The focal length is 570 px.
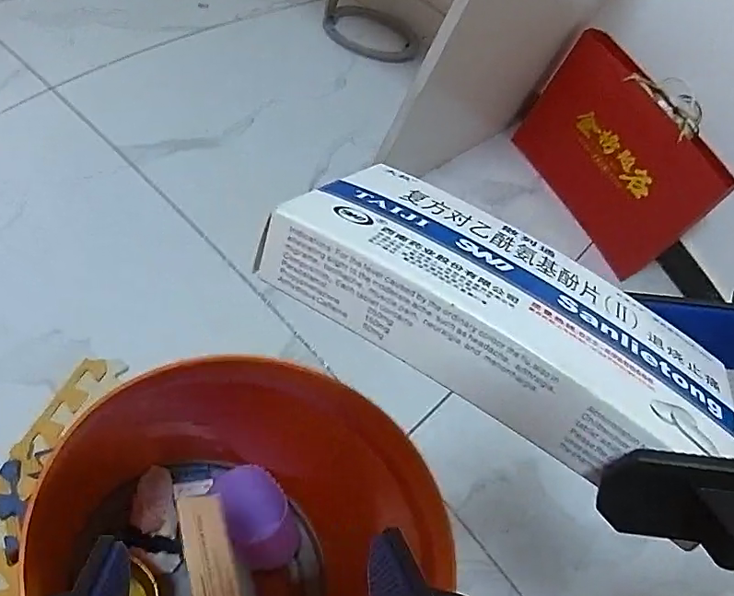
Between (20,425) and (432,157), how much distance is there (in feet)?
2.39

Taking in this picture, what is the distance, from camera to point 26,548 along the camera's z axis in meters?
0.19

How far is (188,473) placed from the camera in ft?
1.54

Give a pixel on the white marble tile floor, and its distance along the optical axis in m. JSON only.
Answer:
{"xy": [29, 152], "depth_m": 0.729}

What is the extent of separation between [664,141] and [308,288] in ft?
3.13

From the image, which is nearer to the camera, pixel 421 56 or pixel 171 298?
pixel 171 298

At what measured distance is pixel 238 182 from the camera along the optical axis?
81.6 centimetres

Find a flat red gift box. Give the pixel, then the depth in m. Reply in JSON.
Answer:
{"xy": [623, 152], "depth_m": 0.925}

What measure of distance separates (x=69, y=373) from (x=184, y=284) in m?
0.19

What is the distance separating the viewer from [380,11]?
4.050 feet

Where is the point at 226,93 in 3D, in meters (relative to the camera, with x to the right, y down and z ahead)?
(-0.223, -0.361, 0.918)

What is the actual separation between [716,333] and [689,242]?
42.05 inches

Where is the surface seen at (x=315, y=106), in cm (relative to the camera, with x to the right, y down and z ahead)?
(-7.7, -34.1, 96.6)

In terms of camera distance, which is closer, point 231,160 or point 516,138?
point 231,160

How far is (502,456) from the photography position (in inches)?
28.71

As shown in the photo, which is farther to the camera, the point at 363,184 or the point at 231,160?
the point at 231,160

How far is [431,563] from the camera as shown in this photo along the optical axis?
284 millimetres

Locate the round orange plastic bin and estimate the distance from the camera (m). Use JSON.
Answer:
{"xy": [421, 520], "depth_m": 0.299}

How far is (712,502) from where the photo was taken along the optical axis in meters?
0.08

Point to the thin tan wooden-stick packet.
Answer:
[215, 562]

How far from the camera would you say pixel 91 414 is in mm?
237
